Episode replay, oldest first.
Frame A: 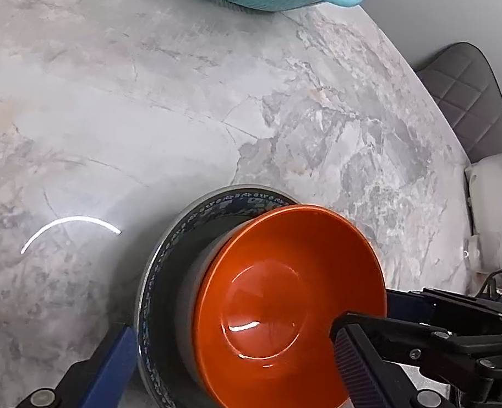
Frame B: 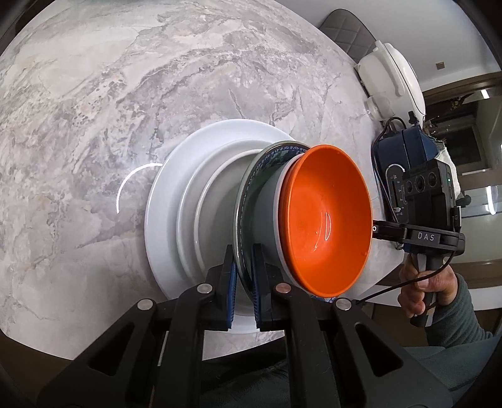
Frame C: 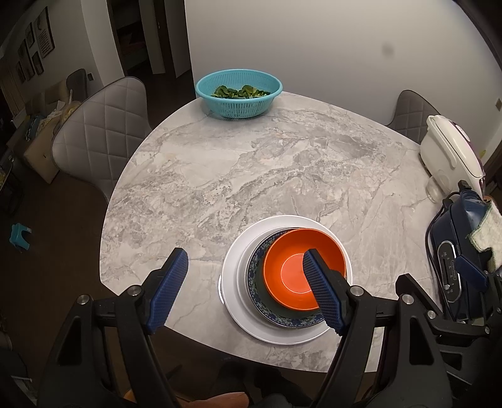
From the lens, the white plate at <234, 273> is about 295mm away.
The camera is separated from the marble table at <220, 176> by 426mm.
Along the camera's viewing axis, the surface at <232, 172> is 433mm out.
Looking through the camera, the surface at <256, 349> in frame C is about 248mm away.
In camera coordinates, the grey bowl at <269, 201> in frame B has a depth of 115mm.
